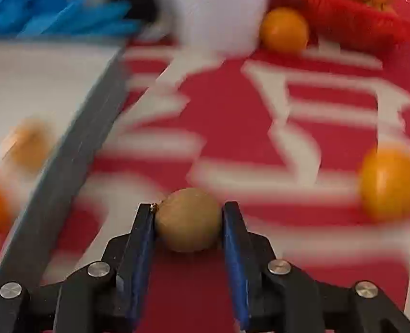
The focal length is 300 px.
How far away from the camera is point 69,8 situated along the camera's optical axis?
162 mm

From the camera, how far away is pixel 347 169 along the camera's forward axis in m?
0.14

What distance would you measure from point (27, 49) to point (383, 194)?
0.721 feet

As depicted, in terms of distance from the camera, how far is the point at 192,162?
0.483ft

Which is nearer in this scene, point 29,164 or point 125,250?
point 125,250

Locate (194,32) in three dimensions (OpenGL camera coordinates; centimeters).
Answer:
(-0.6, 9.0, -18.3)

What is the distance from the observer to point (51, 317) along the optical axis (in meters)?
0.06

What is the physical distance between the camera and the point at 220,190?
13.9 cm

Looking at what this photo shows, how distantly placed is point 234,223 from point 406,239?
9.7 centimetres

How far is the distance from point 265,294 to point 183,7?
0.17 m

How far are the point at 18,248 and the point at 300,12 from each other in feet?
0.76

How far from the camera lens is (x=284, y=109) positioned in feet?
0.55

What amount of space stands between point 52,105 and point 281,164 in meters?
0.14

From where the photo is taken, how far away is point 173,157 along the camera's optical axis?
0.488ft

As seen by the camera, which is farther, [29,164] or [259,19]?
[259,19]

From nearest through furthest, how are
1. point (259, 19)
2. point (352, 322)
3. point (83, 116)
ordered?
point (352, 322) → point (83, 116) → point (259, 19)

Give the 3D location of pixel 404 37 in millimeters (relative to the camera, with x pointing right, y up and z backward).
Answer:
(165, 99, -182)

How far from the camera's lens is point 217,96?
0.565 feet

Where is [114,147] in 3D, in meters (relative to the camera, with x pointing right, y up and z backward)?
(-0.048, 0.010, -0.151)

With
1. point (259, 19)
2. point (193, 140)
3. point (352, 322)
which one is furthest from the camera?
point (259, 19)

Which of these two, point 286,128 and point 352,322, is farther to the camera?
point 286,128

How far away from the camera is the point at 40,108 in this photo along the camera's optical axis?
16.1 cm

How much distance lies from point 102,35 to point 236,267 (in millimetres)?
182
